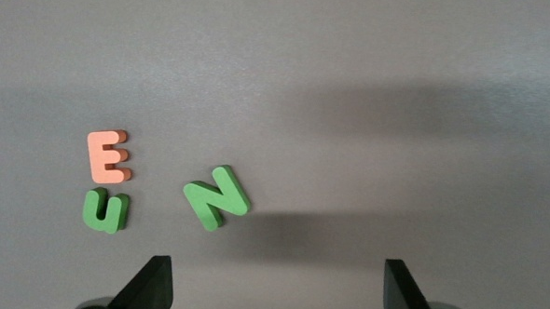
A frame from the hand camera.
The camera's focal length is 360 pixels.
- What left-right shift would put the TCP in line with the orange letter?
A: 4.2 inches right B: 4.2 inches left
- B
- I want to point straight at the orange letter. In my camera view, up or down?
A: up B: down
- A
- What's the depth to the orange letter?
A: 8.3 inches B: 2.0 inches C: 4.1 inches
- A
